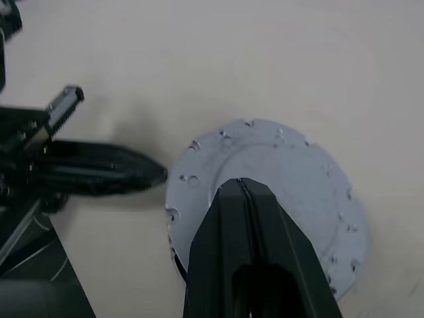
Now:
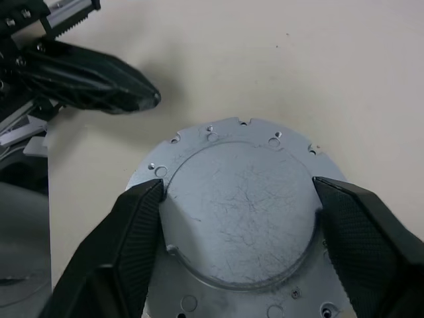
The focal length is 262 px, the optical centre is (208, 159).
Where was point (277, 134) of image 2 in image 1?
moved
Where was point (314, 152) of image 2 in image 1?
moved
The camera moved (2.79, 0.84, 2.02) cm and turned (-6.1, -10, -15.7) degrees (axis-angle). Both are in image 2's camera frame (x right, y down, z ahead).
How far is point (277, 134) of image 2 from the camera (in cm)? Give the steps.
Match in image 1: it moved, so can't triangulate
Depth ~ 11.0 cm
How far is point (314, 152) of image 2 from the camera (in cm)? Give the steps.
Match in image 1: it moved, so can't triangulate
Depth ~ 10.7 cm
